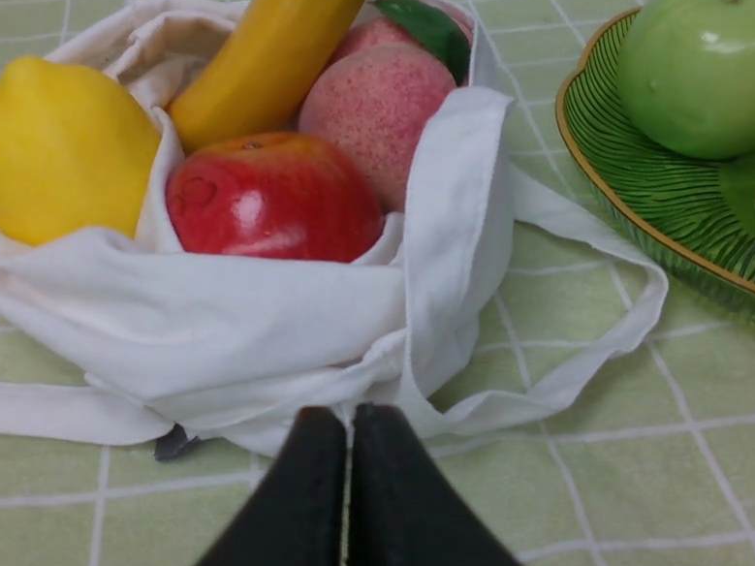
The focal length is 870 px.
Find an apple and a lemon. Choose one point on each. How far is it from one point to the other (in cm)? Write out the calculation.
Apple: pixel (271, 197), depth ~ 25.6 cm
Lemon: pixel (65, 137), depth ~ 27.7 cm
Offset in the image plane ~ 7.0 cm
Depth offset = 27.7 - 25.6 = 2.1 cm
Straight-line distance = sqrt(offset in the image plane**2 + depth offset**2) = sqrt(7.0**2 + 2.1**2) = 7.3 cm
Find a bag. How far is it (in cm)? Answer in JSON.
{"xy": [211, 340], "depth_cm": 23.6}
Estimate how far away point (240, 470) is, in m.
0.271
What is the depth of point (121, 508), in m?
0.262
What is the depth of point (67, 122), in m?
0.278
